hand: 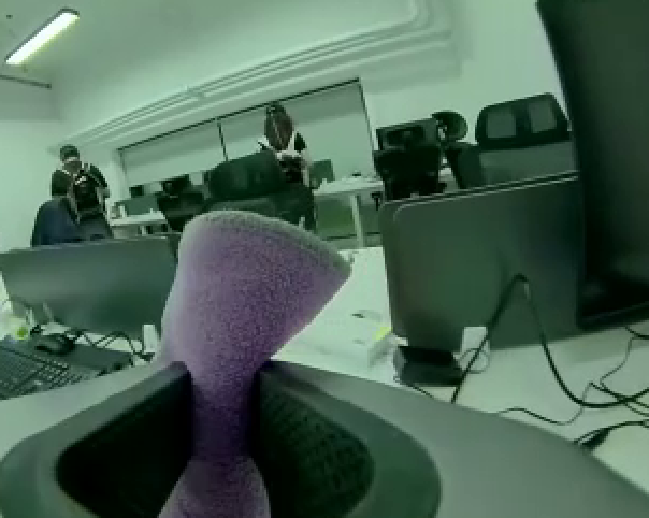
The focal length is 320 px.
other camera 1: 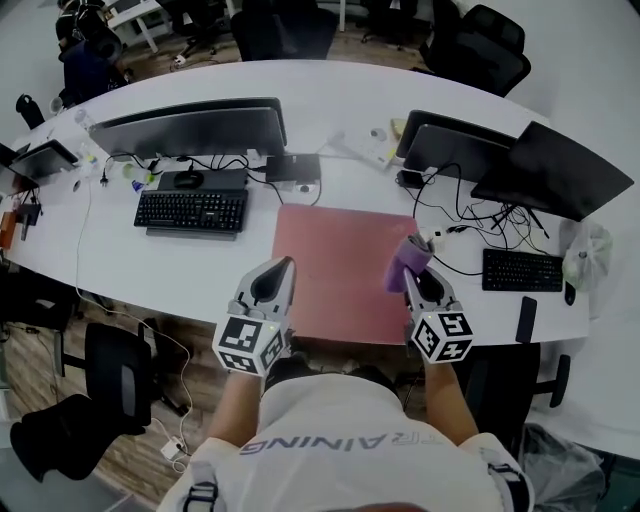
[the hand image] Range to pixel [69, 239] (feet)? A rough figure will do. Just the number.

5

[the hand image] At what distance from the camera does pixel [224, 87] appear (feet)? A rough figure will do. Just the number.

10

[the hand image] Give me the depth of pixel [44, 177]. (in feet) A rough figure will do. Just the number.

11

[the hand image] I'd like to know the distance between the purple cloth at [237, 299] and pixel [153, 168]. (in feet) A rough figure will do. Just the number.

16

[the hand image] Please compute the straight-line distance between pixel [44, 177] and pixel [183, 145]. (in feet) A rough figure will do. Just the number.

7

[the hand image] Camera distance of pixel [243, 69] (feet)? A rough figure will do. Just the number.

9

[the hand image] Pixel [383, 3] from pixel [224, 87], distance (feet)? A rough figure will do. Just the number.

6

